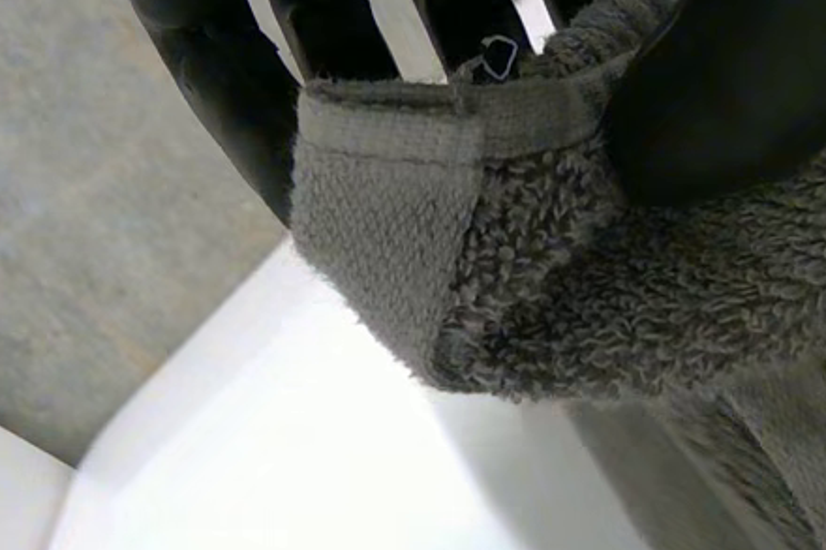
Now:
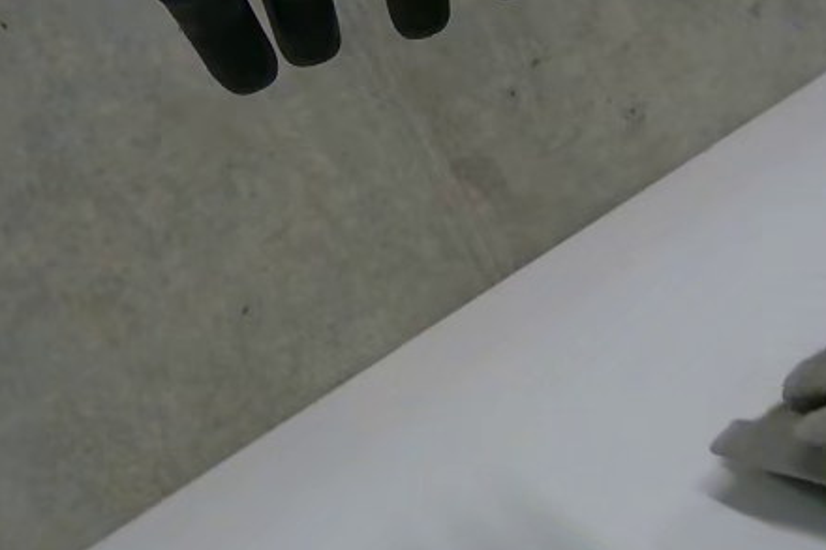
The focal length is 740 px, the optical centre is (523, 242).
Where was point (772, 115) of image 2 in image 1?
out of view
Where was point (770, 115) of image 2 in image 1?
out of view
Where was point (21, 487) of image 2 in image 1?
[140, 244]
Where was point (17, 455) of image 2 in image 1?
[124, 211]
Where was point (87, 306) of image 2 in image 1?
[138, 30]
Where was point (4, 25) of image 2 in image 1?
out of view
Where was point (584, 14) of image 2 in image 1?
out of view
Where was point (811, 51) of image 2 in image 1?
out of view
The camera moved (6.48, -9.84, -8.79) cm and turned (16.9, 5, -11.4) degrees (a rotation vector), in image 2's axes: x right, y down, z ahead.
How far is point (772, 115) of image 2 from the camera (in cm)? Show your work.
Match in image 1: out of view, so can't triangulate
Depth by eye ≈ 80.0 cm
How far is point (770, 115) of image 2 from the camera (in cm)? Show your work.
Match in image 1: out of view, so can't triangulate
Depth by eye ≈ 80.0 cm
